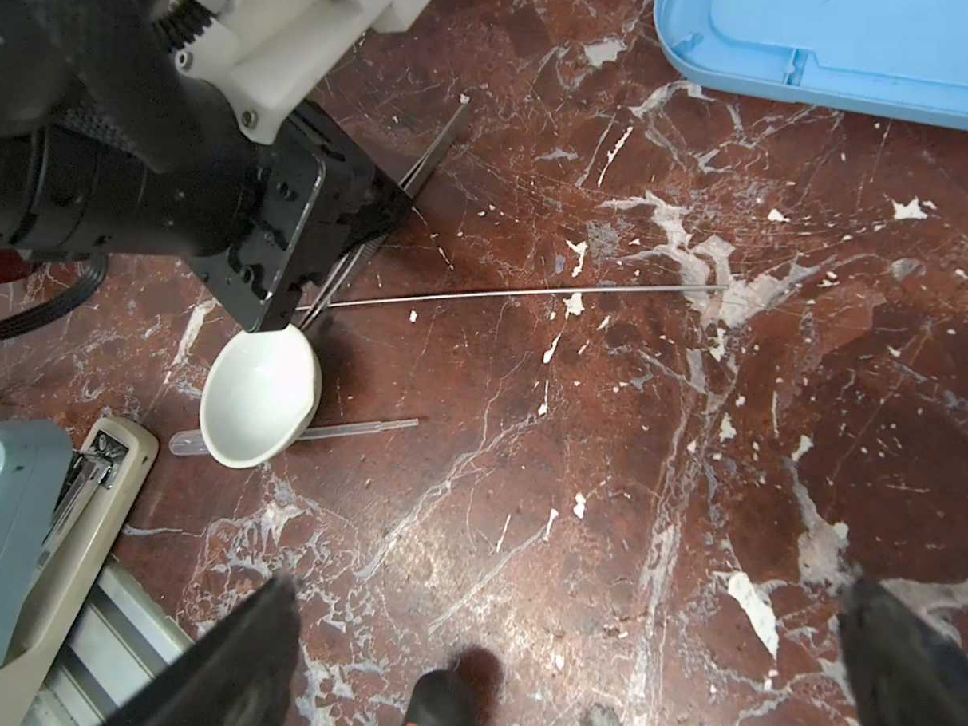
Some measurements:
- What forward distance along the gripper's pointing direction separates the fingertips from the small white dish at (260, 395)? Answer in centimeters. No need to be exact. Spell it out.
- sixteen centimetres
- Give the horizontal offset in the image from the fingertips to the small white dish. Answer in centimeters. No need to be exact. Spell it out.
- left by fifteen centimetres
